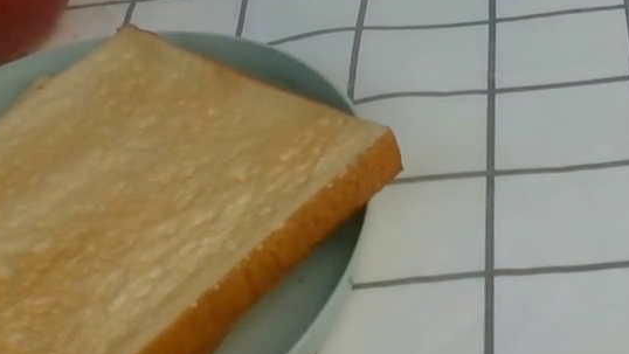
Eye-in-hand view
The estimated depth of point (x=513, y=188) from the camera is 0.307m.
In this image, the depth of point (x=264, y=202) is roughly 0.275m.
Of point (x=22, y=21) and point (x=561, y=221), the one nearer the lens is point (x=561, y=221).
